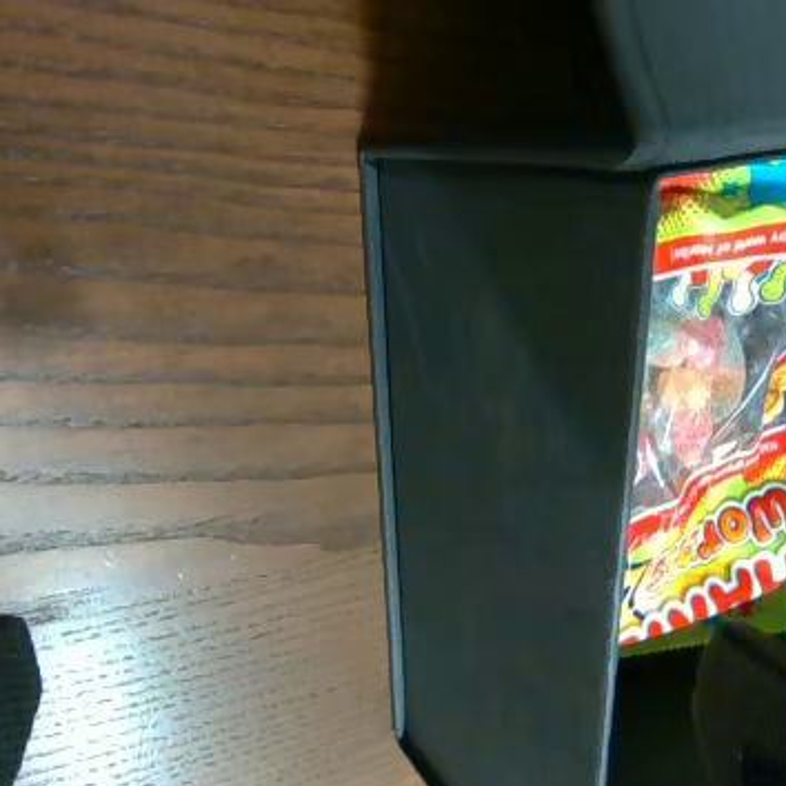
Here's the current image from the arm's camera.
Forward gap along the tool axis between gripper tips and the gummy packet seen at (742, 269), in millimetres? Still 121mm.
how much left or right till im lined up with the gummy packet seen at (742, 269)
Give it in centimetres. That's 10.5cm to the right.
